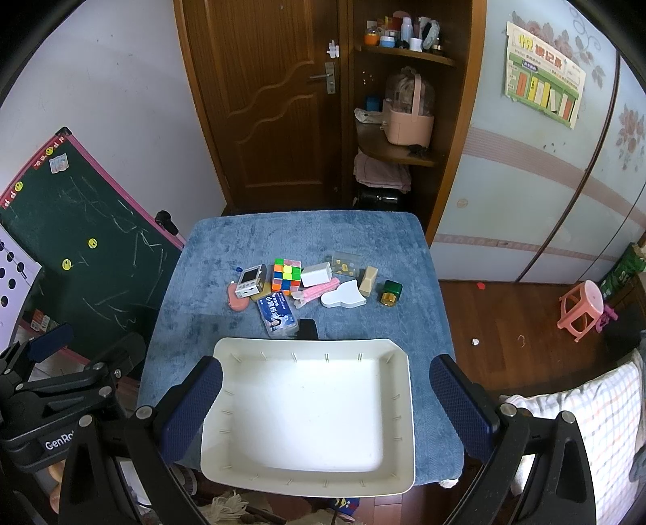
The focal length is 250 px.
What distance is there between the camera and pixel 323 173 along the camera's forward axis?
142.6 cm

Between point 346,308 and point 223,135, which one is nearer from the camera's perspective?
point 346,308

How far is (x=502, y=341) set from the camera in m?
1.05

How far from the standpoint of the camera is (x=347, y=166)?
52.97 inches

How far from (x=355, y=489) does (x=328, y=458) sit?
7.6 cm

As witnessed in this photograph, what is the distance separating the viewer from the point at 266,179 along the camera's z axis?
147.6 centimetres

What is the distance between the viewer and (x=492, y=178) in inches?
28.13

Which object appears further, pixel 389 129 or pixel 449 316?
pixel 449 316

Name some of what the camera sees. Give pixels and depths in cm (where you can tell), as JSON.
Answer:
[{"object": "printed poster", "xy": [543, 87]}, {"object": "pink plastic stool", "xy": [581, 309]}, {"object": "wooden floor", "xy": [504, 323], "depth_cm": 110.5}, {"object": "brown wooden door", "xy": [266, 104], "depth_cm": 105.1}, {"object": "pink basket", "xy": [408, 122], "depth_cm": 72.3}]

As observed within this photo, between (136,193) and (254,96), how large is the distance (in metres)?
0.78

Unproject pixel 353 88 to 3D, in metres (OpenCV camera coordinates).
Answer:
(0.133, -0.976, 0.950)

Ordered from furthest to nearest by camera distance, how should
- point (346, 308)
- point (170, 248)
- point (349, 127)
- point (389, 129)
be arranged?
point (349, 127), point (389, 129), point (170, 248), point (346, 308)

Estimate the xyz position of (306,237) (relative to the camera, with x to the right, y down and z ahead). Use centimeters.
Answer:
(-4.8, -11.5, 59.6)

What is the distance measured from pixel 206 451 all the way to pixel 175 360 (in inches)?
8.72

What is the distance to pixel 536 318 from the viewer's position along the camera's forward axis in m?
1.10

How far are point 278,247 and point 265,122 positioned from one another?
101.4 centimetres

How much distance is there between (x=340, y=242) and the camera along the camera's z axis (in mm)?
584

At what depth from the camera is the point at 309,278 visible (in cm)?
48.4
